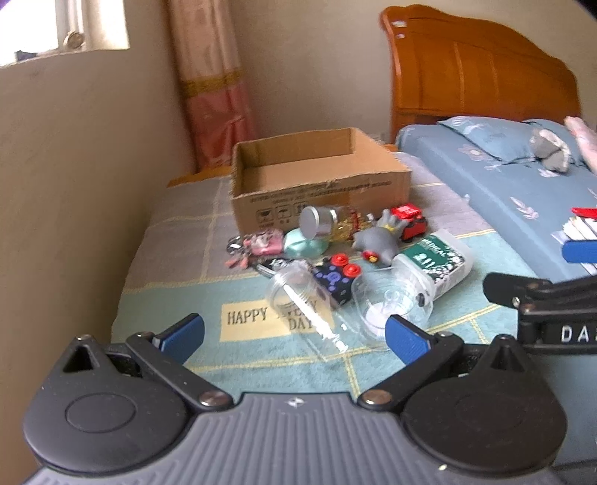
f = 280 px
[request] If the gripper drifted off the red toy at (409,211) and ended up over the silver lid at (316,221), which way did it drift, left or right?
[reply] Left
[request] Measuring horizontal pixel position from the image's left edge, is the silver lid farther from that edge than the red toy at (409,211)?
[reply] No
